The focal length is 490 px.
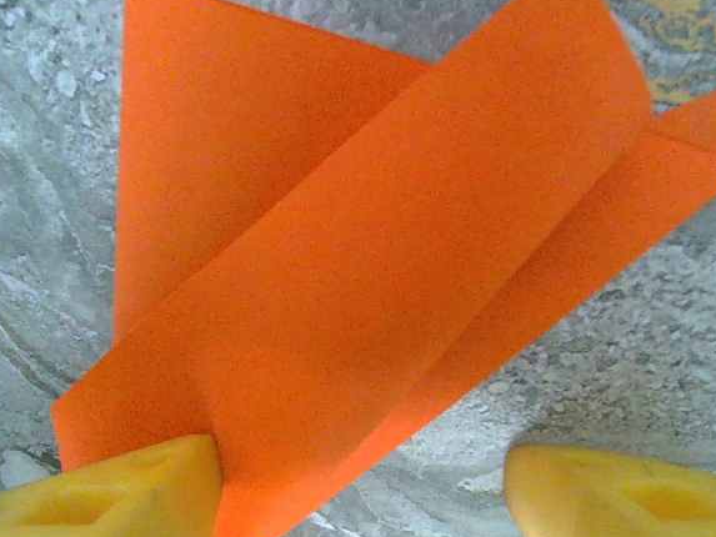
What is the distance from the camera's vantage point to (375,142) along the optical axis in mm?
66

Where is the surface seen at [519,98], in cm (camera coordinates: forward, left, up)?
(6.0, -2.0, 2.1)

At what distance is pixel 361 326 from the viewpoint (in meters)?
0.07

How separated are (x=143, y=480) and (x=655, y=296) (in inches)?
3.19

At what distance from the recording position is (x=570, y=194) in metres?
0.06

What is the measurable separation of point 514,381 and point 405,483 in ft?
0.11

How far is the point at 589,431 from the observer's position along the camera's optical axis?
8.2 centimetres

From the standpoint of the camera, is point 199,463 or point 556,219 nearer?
point 556,219

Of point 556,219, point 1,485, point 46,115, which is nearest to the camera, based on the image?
point 556,219

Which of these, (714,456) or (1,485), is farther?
(1,485)

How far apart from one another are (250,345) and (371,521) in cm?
5.2

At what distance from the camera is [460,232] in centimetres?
6.6

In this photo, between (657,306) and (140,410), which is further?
(140,410)

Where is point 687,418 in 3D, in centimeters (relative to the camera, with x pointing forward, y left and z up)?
(7.7, -5.4, -2.5)

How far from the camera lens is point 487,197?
0.209 ft

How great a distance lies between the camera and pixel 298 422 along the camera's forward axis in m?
0.08

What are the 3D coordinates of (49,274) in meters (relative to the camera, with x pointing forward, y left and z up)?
(0.097, 0.061, -0.001)

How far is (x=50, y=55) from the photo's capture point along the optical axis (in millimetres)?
80

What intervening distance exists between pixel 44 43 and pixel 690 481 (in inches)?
4.70

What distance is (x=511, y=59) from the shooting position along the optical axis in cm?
5.9

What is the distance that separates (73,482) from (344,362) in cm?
4.4

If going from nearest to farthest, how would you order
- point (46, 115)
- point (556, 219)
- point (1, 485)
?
1. point (556, 219)
2. point (46, 115)
3. point (1, 485)
